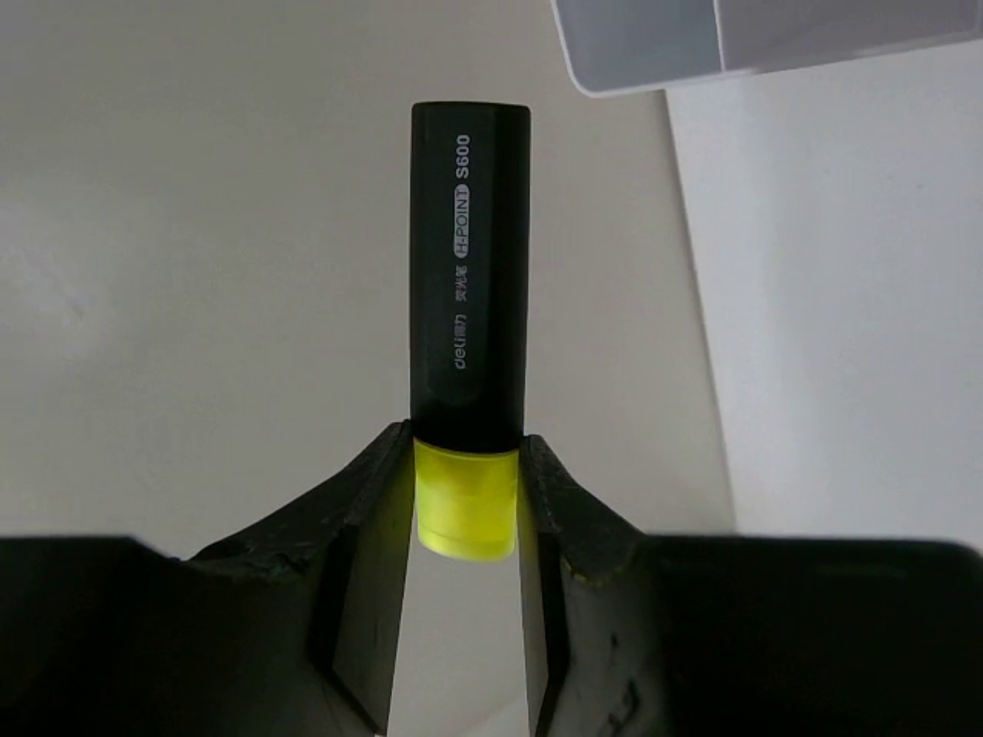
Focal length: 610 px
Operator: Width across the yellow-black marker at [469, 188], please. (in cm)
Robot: 2.5cm
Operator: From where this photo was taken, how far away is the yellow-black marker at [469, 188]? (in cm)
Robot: 11.8cm
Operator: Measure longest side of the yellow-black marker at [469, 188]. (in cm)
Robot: 9.8cm
